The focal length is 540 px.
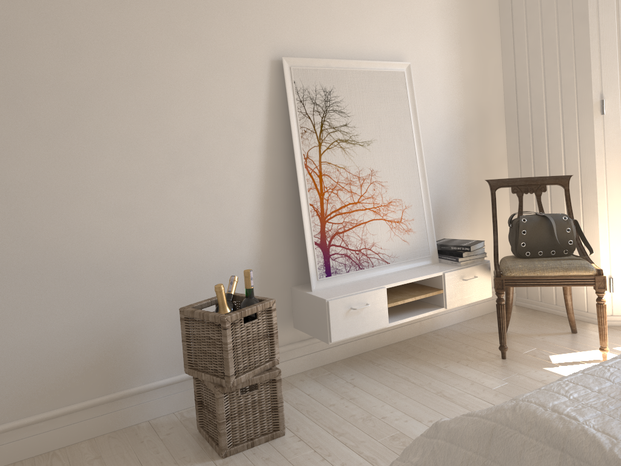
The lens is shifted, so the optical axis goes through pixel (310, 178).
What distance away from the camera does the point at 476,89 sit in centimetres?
345

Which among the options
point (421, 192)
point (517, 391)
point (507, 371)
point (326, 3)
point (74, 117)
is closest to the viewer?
point (74, 117)

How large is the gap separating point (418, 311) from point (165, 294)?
51.0 inches

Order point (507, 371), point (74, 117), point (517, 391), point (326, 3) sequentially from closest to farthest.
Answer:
1. point (74, 117)
2. point (517, 391)
3. point (507, 371)
4. point (326, 3)

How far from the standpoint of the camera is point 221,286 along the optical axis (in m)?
2.03

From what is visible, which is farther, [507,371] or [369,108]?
[369,108]

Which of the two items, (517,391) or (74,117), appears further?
(517,391)

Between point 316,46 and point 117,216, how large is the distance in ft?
4.34

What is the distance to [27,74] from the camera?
2110mm

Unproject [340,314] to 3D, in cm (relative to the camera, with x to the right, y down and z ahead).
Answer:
(14, 63, 248)

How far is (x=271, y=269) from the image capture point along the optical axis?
2676mm

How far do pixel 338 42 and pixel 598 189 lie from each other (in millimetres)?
1719

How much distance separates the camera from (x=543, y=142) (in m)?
3.36

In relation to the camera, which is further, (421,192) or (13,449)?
(421,192)

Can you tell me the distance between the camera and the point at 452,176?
3.33m

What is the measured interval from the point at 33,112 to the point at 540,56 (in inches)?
112

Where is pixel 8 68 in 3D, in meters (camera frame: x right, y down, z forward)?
(-1.17, -0.43, 2.08)

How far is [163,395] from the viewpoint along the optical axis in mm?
2381

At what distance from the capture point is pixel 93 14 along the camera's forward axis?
7.34 ft

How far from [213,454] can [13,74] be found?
5.43 ft

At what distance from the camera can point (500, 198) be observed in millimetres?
3570

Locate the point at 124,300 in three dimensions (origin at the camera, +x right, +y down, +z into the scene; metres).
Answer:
(-0.80, 0.52, 2.30)

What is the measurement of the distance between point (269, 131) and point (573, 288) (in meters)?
2.11
